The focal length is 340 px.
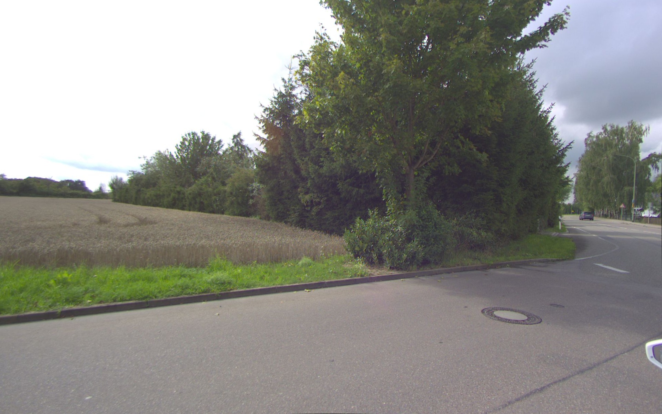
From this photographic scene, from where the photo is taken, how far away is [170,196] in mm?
36934

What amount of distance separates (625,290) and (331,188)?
37.0ft

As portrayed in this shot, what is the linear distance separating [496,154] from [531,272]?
452 centimetres

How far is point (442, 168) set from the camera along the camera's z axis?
33.7 feet

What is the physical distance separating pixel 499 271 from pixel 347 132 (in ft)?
17.3

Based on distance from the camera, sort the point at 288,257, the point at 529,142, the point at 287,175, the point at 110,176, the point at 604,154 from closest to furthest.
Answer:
the point at 288,257, the point at 529,142, the point at 287,175, the point at 604,154, the point at 110,176

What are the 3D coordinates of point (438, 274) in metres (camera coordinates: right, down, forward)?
(2.37, 1.39, 7.62)

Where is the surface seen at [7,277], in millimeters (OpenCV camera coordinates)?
(-5012, 1011, 5219)

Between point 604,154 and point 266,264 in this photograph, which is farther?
point 604,154

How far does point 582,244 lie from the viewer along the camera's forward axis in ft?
47.3

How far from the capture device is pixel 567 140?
14702mm

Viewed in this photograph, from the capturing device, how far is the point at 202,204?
97.5ft

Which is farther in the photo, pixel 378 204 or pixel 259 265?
pixel 378 204

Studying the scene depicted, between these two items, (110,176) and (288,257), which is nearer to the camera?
(288,257)

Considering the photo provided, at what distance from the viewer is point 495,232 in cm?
1193

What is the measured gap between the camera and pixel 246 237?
9.10 meters

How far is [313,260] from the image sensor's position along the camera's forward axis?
334 inches

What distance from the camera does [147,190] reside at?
43.5m

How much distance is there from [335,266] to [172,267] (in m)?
3.34

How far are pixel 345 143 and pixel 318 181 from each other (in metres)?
7.75

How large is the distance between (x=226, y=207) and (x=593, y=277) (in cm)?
2310

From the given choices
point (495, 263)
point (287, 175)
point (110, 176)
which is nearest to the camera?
point (495, 263)

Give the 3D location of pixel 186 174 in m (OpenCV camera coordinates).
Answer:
(-16.98, -3.92, 39.10)
